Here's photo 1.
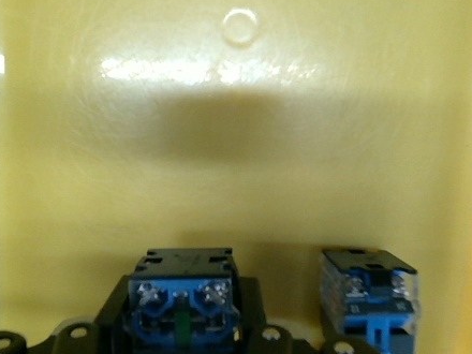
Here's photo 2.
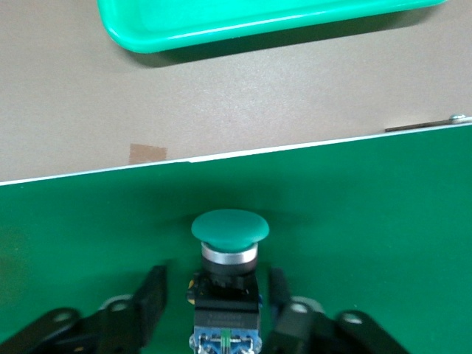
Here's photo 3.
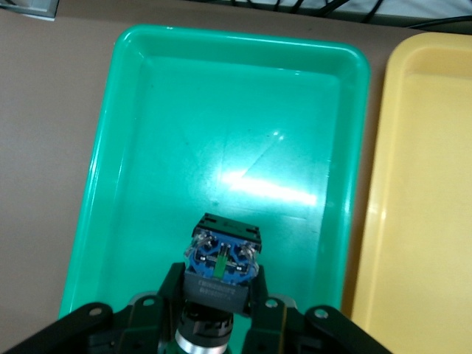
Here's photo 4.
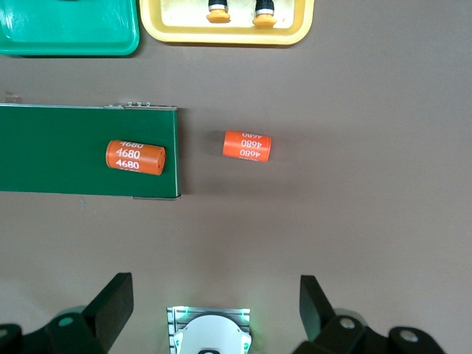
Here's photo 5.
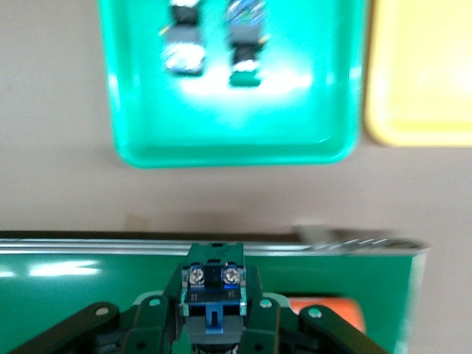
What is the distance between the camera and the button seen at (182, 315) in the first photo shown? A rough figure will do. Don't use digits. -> thirteen centimetres
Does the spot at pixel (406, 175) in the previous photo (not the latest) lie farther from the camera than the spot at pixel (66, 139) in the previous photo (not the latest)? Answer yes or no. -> yes
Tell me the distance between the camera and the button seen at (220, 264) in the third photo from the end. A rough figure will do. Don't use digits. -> thirteen centimetres
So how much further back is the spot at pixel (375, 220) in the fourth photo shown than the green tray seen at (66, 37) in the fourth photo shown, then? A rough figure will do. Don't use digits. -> eleven centimetres
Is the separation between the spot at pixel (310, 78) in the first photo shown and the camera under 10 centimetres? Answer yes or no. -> no
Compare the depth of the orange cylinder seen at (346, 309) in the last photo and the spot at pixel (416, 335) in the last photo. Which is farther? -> the spot at pixel (416, 335) in the last photo
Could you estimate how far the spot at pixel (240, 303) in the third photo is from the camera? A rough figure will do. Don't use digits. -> thirteen centimetres
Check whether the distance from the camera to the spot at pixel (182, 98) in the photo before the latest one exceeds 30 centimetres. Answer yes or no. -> yes
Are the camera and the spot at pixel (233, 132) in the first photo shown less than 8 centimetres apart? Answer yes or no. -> no
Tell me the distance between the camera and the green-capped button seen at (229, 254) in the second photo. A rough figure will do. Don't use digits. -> thirteen centimetres
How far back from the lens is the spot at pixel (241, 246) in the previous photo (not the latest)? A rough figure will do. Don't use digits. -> sixty-one centimetres
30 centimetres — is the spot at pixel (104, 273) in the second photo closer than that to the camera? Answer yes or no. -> yes
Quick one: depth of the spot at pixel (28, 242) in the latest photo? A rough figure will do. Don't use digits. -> twenty-nine centimetres
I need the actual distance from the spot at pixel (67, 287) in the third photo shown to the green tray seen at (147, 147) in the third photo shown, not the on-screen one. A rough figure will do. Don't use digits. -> fifteen centimetres
